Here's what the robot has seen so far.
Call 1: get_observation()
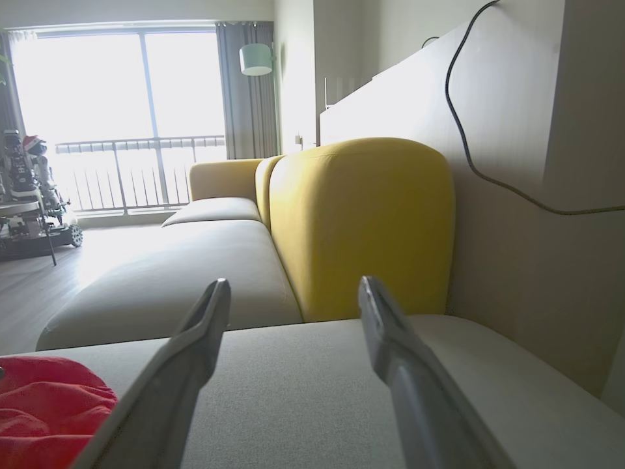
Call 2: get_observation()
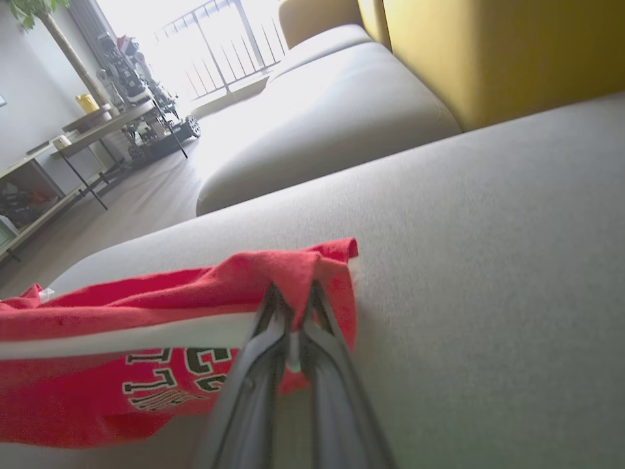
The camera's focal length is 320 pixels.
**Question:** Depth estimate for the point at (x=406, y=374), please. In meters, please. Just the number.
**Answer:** 0.192

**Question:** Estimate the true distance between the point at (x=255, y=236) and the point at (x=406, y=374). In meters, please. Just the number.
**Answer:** 0.235

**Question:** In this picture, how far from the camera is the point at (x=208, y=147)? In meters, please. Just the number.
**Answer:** 2.344

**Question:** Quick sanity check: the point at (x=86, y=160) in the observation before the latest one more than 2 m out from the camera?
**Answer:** yes

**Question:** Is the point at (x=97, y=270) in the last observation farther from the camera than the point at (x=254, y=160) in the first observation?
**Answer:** no

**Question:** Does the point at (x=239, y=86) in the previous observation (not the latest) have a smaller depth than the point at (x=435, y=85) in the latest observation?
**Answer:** no

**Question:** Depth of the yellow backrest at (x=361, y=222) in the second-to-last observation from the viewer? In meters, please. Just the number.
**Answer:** 0.604

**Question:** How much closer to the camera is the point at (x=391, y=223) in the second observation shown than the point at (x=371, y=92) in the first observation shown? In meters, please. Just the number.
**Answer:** 0.784

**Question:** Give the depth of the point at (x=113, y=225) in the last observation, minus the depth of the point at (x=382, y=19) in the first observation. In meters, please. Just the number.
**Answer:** 0.354

